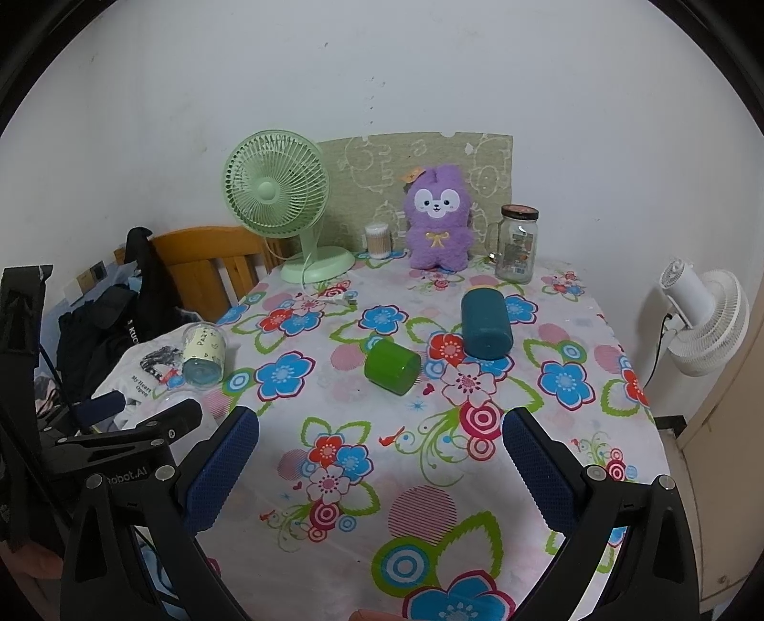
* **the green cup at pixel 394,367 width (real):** 6 cm
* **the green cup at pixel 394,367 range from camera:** 31 cm
